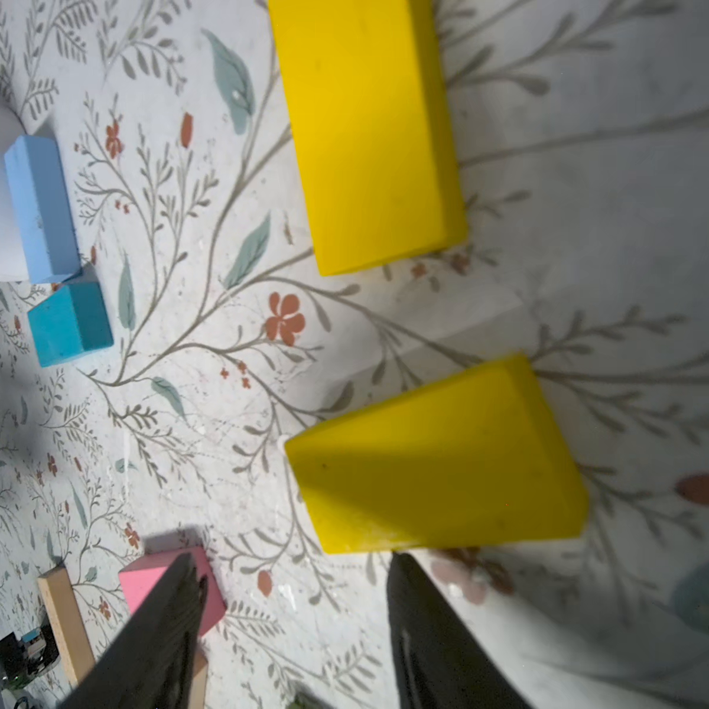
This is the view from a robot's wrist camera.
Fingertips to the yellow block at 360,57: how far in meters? Around 0.10 meters, I'd say.
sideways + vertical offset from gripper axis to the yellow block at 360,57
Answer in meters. Shift 0.01 meters to the right and 0.10 meters up.
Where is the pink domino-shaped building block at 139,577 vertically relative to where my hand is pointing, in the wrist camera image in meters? 0.08 meters down relative to the gripper axis.
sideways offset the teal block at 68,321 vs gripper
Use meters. Best guess: 0.11 meters to the left.
